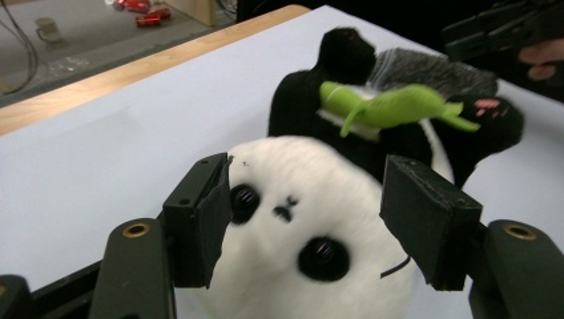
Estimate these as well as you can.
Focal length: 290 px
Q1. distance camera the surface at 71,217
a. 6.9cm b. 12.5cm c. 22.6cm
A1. c. 22.6cm

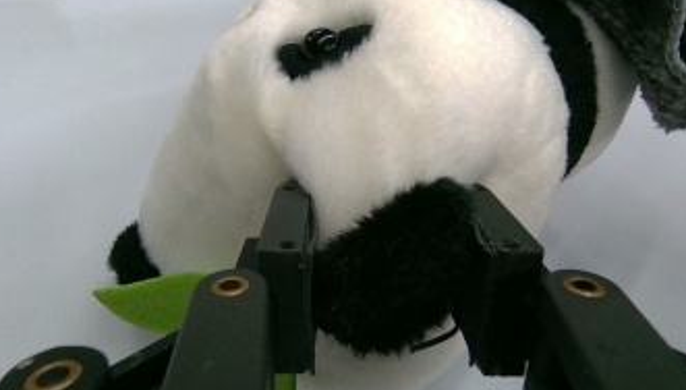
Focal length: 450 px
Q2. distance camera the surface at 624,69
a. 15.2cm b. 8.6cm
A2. a. 15.2cm

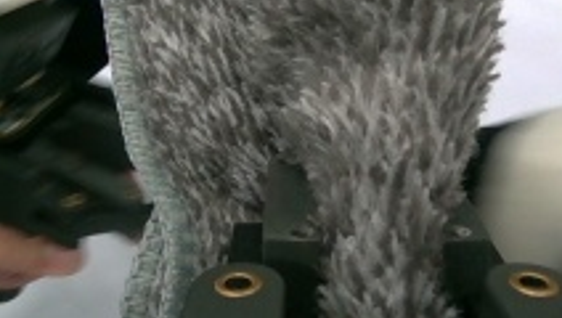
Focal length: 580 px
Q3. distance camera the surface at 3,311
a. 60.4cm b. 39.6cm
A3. b. 39.6cm

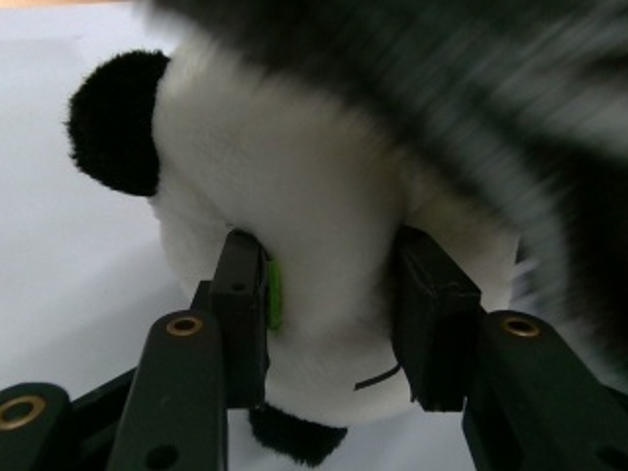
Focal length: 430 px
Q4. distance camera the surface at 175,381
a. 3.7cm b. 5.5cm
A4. b. 5.5cm

